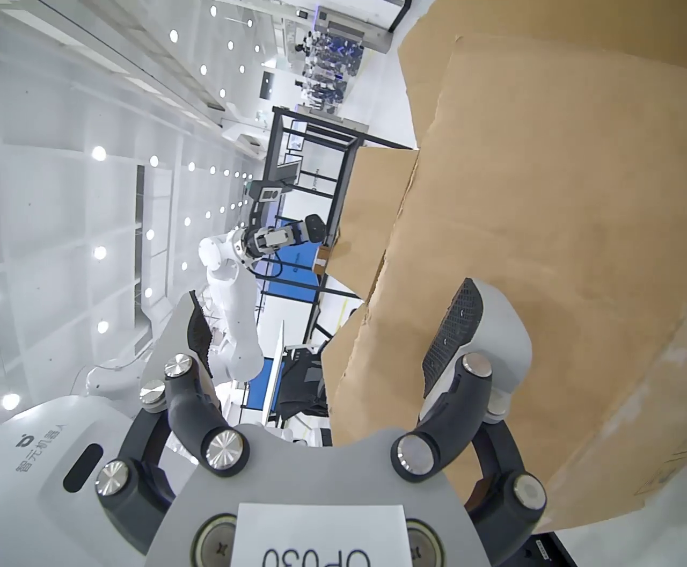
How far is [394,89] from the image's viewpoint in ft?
9.79

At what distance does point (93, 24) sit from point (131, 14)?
46.9cm

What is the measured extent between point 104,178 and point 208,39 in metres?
3.09

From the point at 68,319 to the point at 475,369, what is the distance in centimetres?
517.9

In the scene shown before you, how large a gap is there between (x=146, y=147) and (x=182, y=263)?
2.49m

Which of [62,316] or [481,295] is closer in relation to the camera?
[481,295]

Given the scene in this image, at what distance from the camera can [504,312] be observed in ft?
0.28

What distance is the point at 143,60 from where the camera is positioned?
360.5 centimetres

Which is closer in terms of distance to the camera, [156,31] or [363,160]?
[363,160]

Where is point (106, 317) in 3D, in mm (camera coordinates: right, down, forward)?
(-3629, 605, 4233)

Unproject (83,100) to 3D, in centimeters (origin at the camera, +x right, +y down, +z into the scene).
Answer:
(-311.8, -235.7, 310.2)

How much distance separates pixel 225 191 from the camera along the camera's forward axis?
246.83 inches

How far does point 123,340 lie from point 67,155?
10.261 feet

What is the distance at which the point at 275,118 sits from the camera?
1.08 m

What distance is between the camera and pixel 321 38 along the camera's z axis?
3.61 metres

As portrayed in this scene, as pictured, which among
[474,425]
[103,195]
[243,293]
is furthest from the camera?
[103,195]

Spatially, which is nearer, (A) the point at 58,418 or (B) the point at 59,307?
(A) the point at 58,418

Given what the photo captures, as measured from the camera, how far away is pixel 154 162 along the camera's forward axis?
14.901ft

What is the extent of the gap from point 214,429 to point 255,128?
6.49 meters

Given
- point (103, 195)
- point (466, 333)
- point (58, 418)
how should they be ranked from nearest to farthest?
point (466, 333) < point (58, 418) < point (103, 195)

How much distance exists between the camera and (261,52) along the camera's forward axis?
497.6cm

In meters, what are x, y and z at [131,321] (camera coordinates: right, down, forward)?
(-3.557, 0.754, 4.733)

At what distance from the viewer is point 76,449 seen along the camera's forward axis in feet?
1.05
